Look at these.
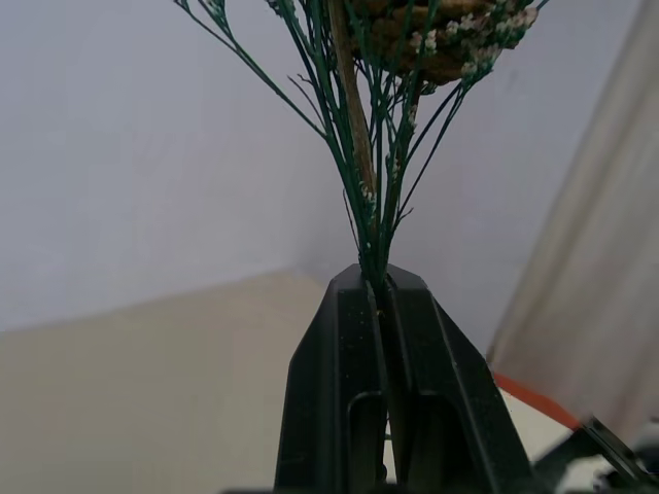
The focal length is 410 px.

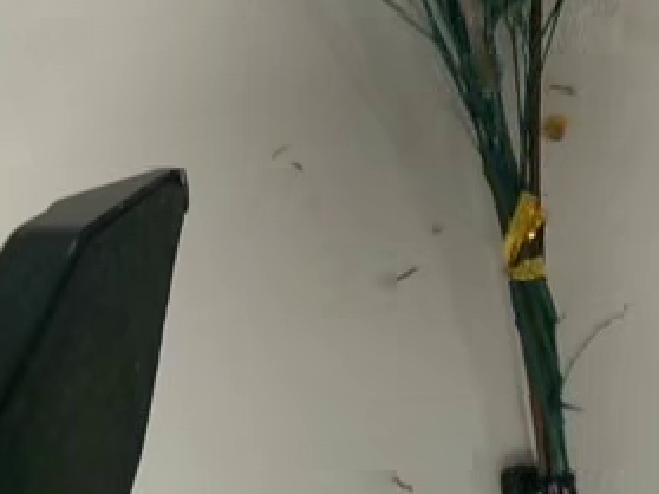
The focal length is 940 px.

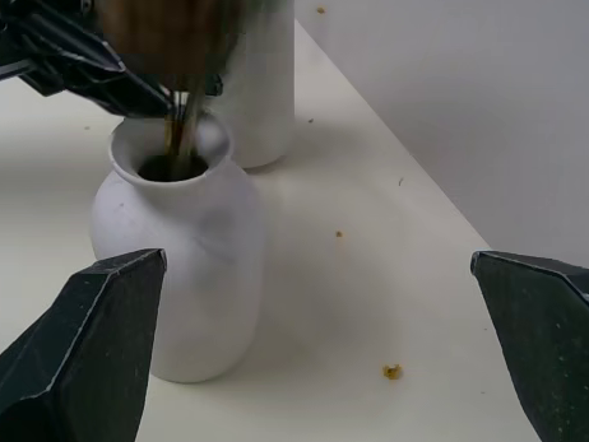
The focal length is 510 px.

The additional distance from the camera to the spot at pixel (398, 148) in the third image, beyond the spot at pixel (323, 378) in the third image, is 11.2 cm.
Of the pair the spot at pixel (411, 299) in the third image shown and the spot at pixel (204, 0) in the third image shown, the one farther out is the spot at pixel (411, 299) in the third image shown.
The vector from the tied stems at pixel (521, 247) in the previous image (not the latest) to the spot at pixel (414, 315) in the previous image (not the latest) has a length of 2.6 cm.
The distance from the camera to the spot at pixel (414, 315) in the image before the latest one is 19.6 cm.
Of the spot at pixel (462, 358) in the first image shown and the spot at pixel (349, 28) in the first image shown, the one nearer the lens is the spot at pixel (462, 358) in the first image shown.
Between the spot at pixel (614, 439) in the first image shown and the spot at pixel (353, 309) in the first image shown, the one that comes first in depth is the spot at pixel (353, 309) in the first image shown.
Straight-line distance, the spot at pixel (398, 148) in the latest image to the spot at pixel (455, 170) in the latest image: 4.3 cm.
